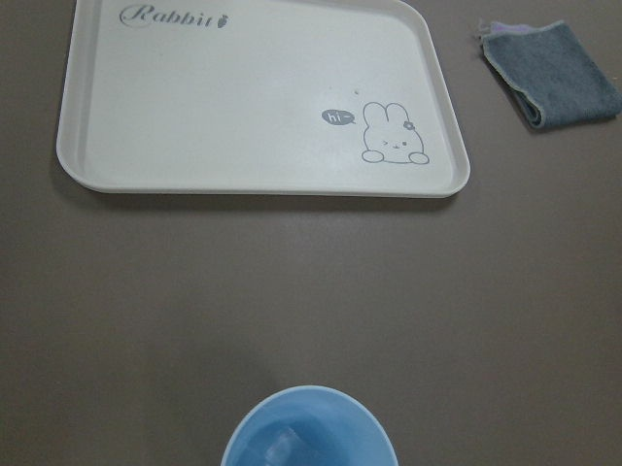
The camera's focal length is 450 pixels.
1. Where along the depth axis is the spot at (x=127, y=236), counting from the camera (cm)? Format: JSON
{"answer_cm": 29.3}
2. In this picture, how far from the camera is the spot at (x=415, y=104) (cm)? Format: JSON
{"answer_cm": 40.4}
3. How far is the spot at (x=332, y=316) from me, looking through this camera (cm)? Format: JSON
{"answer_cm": 30.2}
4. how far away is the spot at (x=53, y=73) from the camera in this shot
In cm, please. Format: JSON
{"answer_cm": 33.2}
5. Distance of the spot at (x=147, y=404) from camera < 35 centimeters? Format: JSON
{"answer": true}
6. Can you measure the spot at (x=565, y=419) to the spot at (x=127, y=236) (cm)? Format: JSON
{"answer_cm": 32.0}
